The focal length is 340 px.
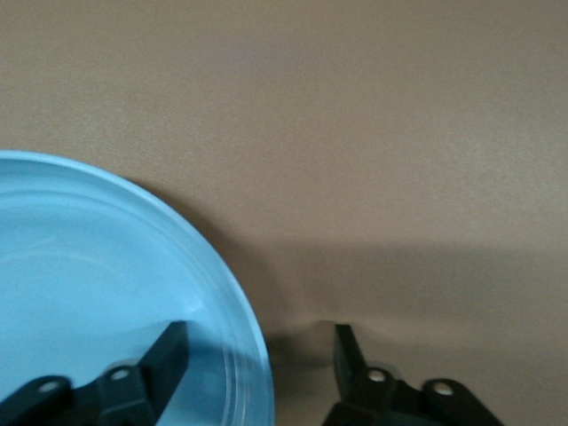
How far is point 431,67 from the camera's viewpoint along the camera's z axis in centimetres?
15.2

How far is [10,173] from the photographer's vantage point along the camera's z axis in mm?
132

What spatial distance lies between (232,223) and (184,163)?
0.111ft

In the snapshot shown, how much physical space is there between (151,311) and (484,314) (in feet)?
0.487

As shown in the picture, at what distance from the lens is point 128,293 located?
0.478 feet

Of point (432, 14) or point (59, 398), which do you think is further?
point (432, 14)

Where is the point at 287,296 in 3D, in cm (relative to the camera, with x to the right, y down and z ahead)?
(0.0, 3.7, 15.3)

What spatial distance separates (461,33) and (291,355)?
0.163 m

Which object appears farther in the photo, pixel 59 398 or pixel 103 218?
pixel 103 218

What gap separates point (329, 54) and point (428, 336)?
134 mm

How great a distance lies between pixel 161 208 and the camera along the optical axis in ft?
0.440

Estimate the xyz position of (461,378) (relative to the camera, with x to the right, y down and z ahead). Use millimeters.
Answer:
(81, 75, 156)

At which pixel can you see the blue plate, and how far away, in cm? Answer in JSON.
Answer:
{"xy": [98, 293], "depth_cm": 14.5}

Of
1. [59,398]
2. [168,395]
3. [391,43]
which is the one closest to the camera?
[59,398]

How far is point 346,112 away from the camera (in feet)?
0.498

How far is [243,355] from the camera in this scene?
141 mm

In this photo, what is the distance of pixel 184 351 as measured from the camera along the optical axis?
0.148 meters

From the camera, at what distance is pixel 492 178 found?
0.505ft
